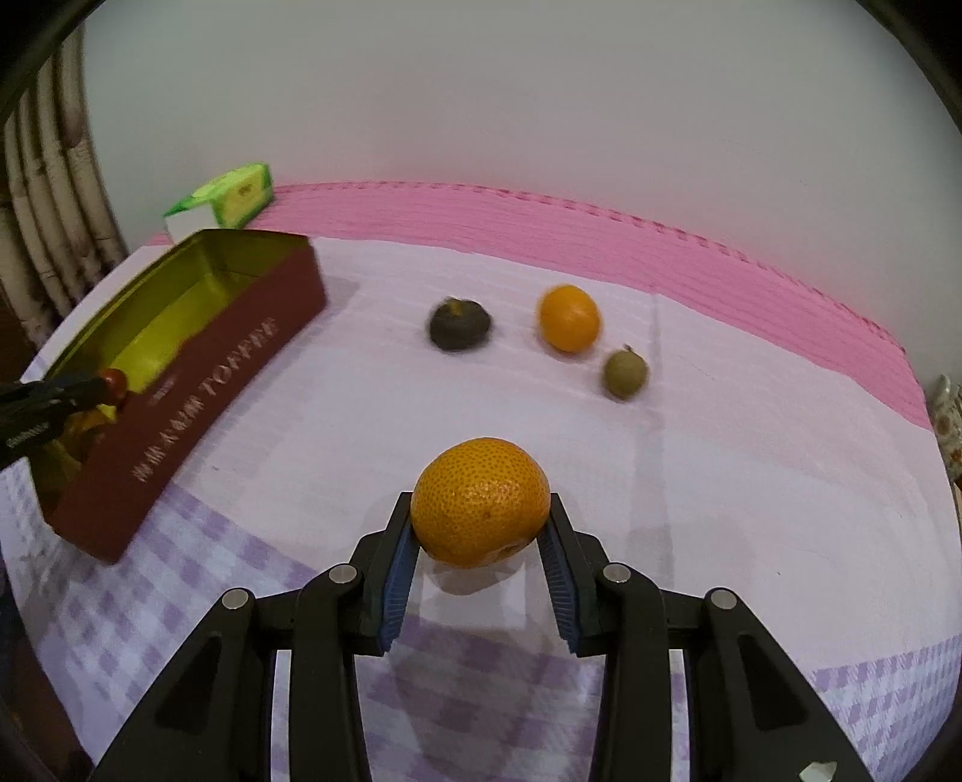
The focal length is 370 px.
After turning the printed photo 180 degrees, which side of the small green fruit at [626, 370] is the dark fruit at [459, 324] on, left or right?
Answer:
Right
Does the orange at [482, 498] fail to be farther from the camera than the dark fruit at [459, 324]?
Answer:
Yes
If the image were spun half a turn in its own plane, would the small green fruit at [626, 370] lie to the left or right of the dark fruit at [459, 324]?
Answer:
Left
